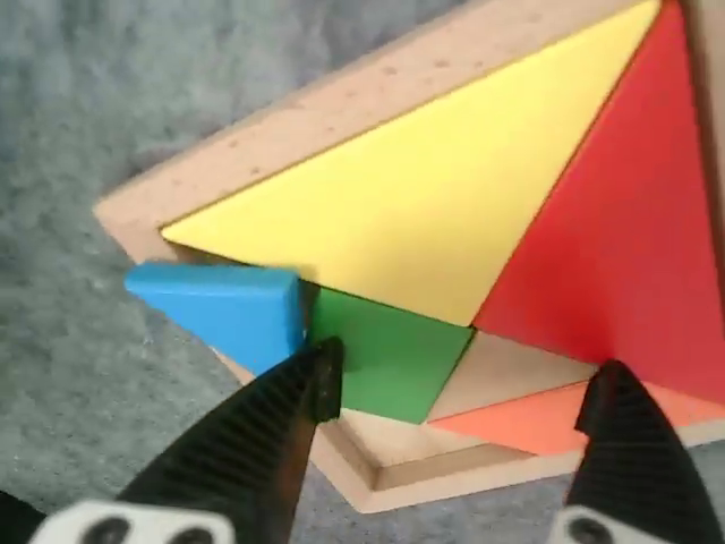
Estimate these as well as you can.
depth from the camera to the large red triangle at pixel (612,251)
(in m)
It's about 0.099 meters away.

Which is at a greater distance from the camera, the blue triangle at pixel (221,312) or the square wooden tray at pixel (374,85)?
Farther: the blue triangle

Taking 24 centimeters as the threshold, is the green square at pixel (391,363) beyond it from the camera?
Nope.

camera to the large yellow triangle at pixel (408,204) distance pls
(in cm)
9.5 centimeters from the camera.

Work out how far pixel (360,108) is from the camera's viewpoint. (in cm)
It's roughly 8.5 centimeters from the lens.

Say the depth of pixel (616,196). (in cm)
Depth: 9.2 centimeters.

